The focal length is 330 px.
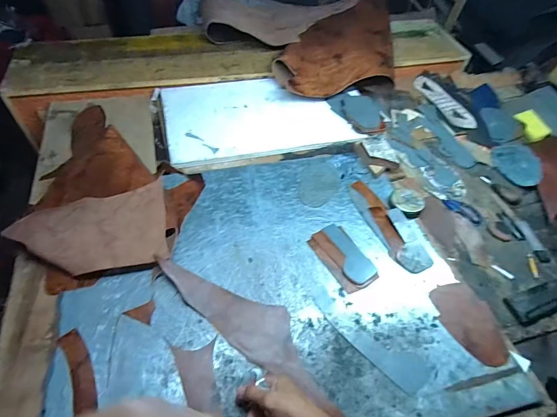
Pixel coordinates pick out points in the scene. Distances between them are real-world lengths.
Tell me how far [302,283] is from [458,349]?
0.289m

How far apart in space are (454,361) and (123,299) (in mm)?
590

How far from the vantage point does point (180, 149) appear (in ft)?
2.814

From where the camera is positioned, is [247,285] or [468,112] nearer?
[247,285]

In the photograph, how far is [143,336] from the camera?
22.19 inches

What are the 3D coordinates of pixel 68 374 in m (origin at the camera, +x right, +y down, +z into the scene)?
(-0.332, 0.261, 0.509)

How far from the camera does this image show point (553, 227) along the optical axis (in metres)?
0.883

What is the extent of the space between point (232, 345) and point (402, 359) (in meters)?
0.292

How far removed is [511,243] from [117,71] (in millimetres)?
1180

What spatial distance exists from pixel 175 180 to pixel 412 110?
30.76 inches

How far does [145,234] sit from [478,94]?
4.003 ft

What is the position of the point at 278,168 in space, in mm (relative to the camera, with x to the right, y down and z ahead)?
(-3, -104, 864)

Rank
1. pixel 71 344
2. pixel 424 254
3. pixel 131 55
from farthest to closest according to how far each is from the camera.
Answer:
pixel 131 55
pixel 424 254
pixel 71 344

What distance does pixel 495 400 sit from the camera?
0.551 meters

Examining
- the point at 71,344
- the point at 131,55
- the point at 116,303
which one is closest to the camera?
the point at 71,344

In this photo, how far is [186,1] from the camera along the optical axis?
233.8 centimetres

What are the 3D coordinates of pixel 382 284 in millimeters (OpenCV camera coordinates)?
(205, 150, 677)

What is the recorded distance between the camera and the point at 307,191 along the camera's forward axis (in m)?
0.818

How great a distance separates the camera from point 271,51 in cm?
108.6

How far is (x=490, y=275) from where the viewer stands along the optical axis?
2.436 ft

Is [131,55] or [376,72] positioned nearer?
[376,72]

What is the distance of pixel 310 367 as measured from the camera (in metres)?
0.565

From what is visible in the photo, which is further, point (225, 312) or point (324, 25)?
point (324, 25)
